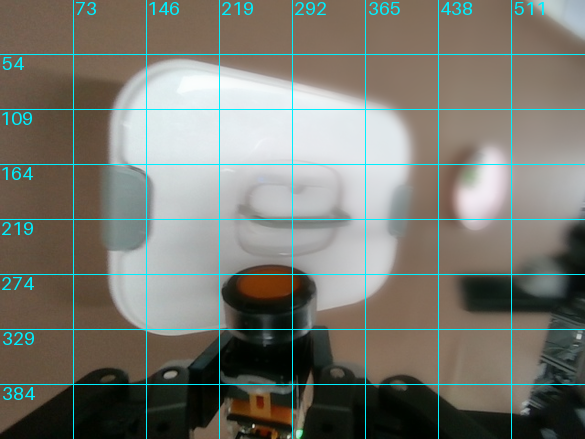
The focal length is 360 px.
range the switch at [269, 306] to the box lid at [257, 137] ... 22.6 centimetres
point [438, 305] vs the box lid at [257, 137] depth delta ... 49.5 centimetres
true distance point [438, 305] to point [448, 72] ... 49.7 centimetres
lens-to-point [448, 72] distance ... 65.6 centimetres
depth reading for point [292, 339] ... 11.8 centimetres
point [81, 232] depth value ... 39.3 centimetres
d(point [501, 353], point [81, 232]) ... 114.0 centimetres
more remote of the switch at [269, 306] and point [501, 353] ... point [501, 353]
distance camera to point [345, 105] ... 35.8 centimetres
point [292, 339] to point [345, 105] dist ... 29.2 centimetres
